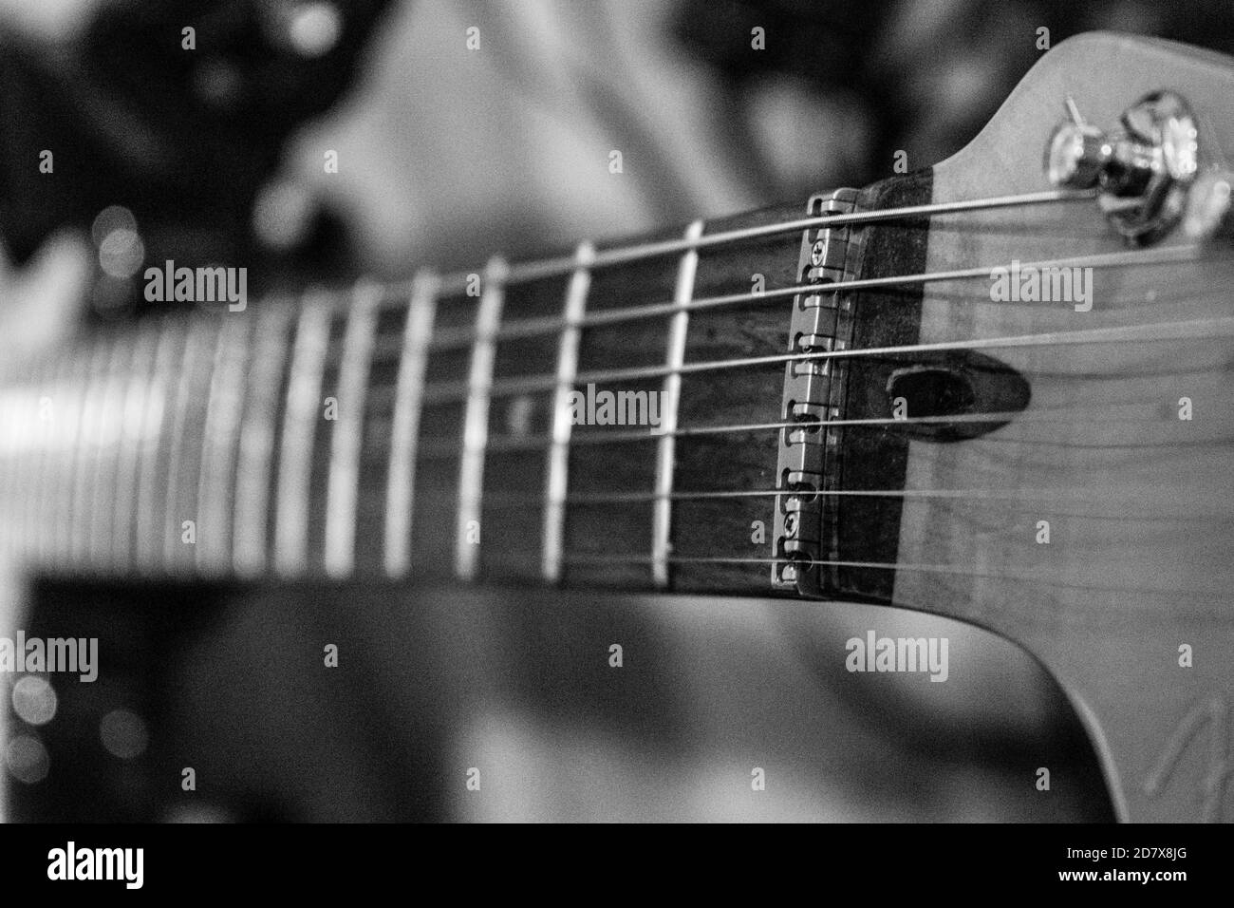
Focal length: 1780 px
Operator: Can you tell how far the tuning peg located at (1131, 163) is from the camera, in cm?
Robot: 19.7
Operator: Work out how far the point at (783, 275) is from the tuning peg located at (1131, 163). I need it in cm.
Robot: 4.9
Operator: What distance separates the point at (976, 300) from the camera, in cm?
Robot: 21.4
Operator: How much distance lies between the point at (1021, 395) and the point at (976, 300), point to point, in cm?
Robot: 1.3
